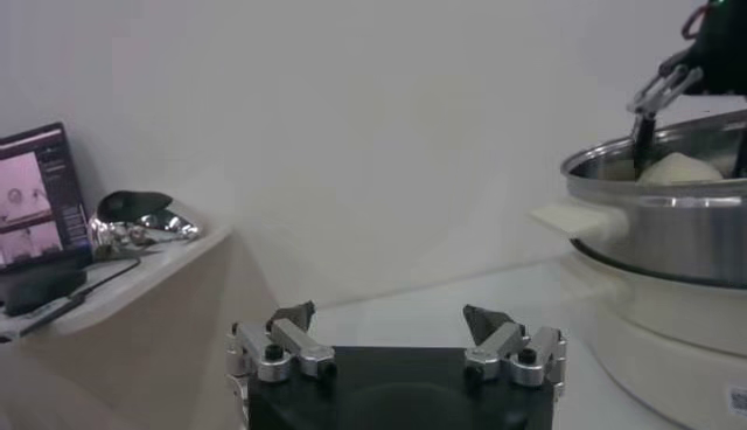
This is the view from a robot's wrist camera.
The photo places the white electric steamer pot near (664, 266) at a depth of 28.5 centimeters.
